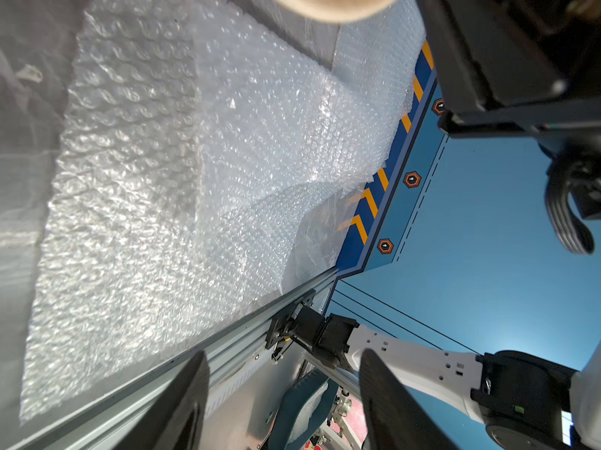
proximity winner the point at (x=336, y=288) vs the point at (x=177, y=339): The point at (x=177, y=339).
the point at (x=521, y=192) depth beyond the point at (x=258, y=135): 42 centimetres.
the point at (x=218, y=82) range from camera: 17 centimetres.
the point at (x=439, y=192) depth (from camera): 71 centimetres.
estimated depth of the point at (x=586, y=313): 61 centimetres.
